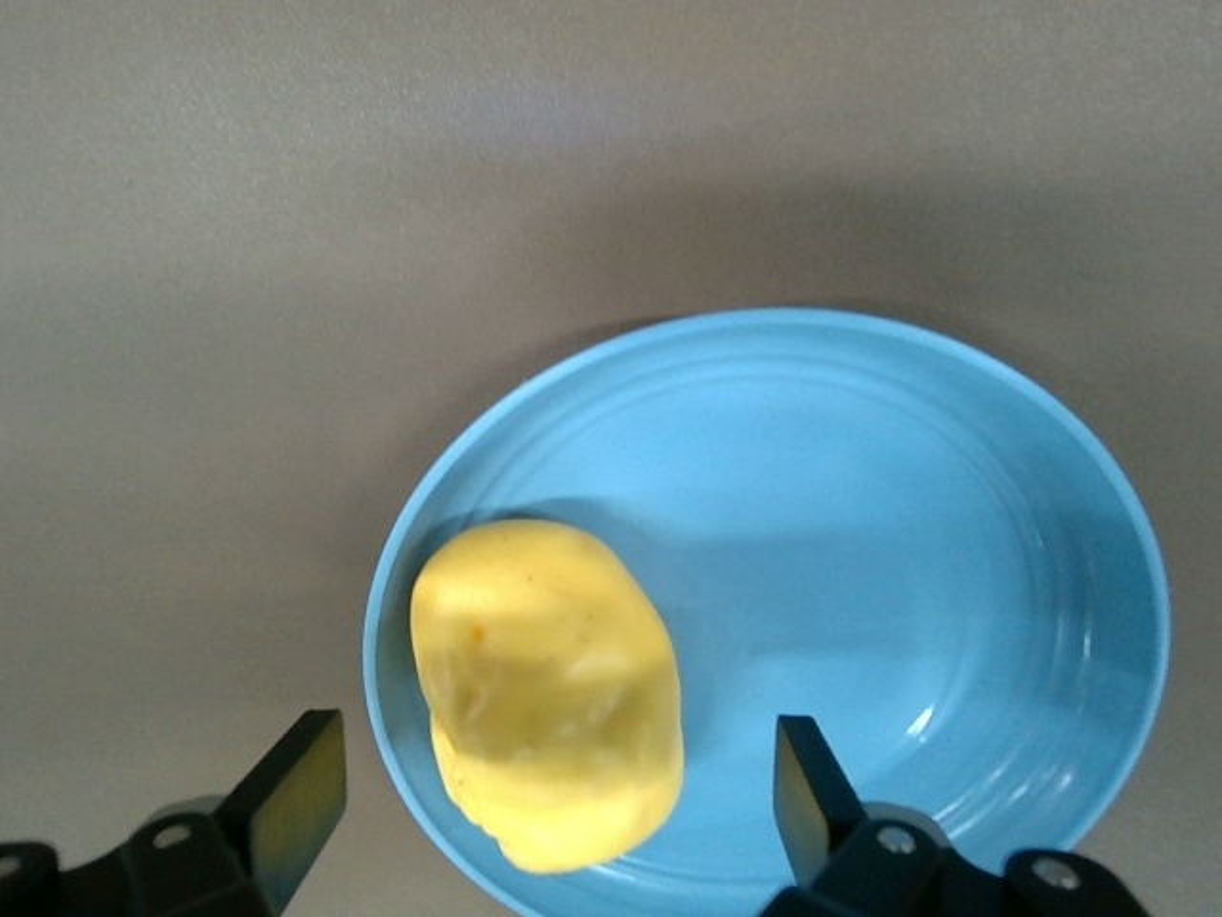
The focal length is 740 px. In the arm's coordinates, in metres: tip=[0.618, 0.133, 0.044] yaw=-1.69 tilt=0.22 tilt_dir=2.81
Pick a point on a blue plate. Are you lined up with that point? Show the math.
Blue plate: at (881, 539)
Going straight down, the gripper lands at: (567, 730)
Offset right in the image ≈ 0.078 m
Offset up in the image ≈ 0.028 m
Image right, in the arm's axes = (cos(yaw), sin(yaw)) = (cos(-1.69), sin(-1.69)) = (-0.119, -0.993)
Image up, in the arm's axes = (-sin(yaw), cos(yaw)) = (0.993, -0.119)
Move = offset right × image right + offset up × image up = 0.078 × (-0.119, -0.993) + 0.028 × (0.993, -0.119) = (0.019, -0.081) m
New position = tip + move = (0.618, 0.133) + (0.019, -0.081) = (0.637, 0.052) m
Length of the move = √(0.019² + (-0.081)²) = 0.083 m
Lined up (within 0.02 m)? 0.083 ≥ 0.02, so no
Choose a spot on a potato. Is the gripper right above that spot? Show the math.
Potato: at (541, 644)
Going straight down, the gripper lands at: (567, 730)
Offset right in the image ≈ -0.004 m
Offset up in the image ≈ 0.024 m
Image right, in the arm's axes = (cos(yaw), sin(yaw)) = (cos(-1.69), sin(-1.69)) = (-0.119, -0.993)
Image up, in the arm's axes = (-sin(yaw), cos(yaw)) = (0.993, -0.119)
Move = offset right × image right + offset up × image up = -0.004 × (-0.119, -0.993) + 0.024 × (0.993, -0.119) = (0.024, 0.001) m
New position = tip + move = (0.618, 0.133) + (0.024, 0.001) = (0.642, 0.134) m
Length of the move = √(0.024² + 0.001²) = 0.024 m
Lined up (within 0.02 m)? 0.024 ≥ 0.02, so no
